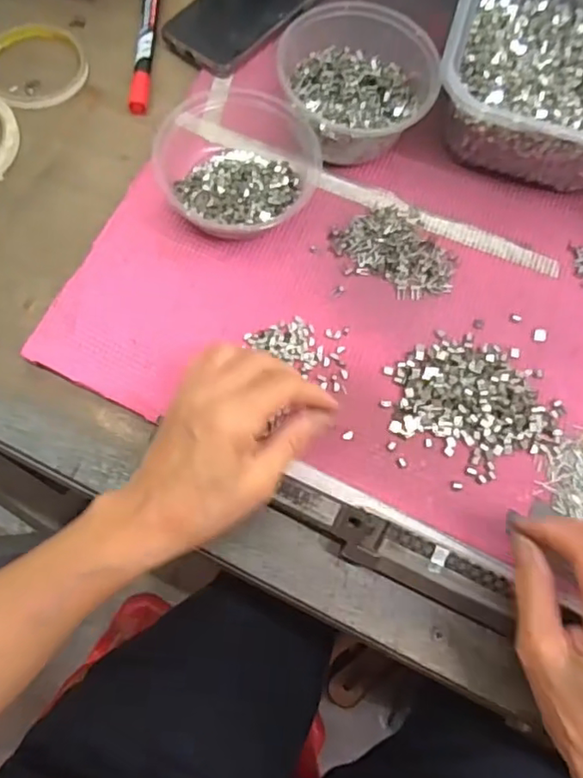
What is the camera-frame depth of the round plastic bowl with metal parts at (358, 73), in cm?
44.1
